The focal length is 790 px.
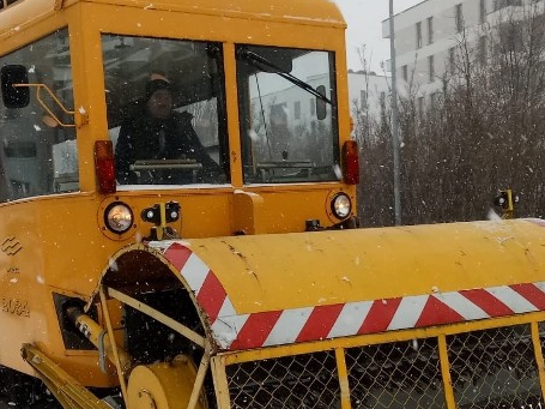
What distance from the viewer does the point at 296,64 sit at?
5.33 metres

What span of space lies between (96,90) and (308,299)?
1.87 meters

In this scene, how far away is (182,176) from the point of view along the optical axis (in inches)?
188

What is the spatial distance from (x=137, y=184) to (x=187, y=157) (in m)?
0.38

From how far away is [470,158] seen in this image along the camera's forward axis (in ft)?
53.9

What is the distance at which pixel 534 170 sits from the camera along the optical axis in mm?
15162

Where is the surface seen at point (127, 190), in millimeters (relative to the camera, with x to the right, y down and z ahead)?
(-833, -82, 4530)

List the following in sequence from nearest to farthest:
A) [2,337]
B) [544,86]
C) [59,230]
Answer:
1. [59,230]
2. [2,337]
3. [544,86]

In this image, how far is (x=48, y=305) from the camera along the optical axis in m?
4.74

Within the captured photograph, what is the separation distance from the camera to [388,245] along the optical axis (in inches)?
155

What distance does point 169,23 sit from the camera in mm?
4780

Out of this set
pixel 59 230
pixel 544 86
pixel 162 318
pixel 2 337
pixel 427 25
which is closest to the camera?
pixel 162 318

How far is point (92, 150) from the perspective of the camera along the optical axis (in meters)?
4.42

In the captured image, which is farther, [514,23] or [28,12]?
[514,23]

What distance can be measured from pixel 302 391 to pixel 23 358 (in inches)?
88.1

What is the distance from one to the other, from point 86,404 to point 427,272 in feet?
6.88

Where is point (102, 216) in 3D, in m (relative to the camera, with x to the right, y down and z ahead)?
(-0.96, 0.07, 4.42)

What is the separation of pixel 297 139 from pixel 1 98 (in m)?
1.94

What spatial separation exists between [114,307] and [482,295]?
77.8 inches

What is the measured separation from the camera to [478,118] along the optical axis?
1648cm

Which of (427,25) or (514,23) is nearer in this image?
(514,23)

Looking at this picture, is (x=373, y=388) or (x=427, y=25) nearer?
(x=373, y=388)

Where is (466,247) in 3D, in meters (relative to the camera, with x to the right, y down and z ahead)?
(0.99, 0.22, 4.08)
